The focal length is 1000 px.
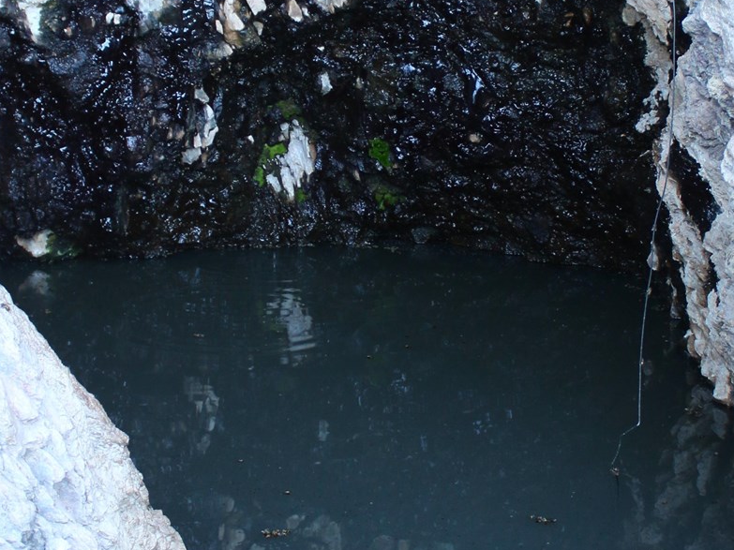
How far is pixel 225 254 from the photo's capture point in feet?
27.4

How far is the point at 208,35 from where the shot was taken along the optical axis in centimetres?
756

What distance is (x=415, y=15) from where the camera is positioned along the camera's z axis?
7557 millimetres

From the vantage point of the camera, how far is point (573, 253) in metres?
8.04

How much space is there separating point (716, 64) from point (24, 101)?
5003mm

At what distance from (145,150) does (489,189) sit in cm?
274

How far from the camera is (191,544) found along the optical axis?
4494 millimetres

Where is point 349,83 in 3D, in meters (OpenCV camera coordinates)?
(-0.14, -1.52, 7.97)

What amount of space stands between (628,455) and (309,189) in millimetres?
4215

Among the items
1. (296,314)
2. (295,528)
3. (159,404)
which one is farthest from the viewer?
(296,314)

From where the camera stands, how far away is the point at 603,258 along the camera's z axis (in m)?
7.92

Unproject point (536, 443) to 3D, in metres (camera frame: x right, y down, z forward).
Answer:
(0.91, 0.91, 5.33)

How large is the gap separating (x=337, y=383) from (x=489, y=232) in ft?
9.17

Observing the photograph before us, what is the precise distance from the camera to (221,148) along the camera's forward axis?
26.8 ft

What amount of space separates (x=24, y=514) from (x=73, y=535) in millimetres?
261

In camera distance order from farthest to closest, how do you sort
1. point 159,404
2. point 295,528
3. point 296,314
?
1. point 296,314
2. point 159,404
3. point 295,528

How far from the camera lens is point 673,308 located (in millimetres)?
6879

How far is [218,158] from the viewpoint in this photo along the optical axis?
26.9 ft

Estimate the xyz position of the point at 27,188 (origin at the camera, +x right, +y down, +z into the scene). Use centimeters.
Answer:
(-259, -66, 773)

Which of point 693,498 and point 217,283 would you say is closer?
point 693,498

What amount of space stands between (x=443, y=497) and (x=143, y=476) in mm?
1532

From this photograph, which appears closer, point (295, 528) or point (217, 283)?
point (295, 528)

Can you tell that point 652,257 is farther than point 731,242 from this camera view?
Yes
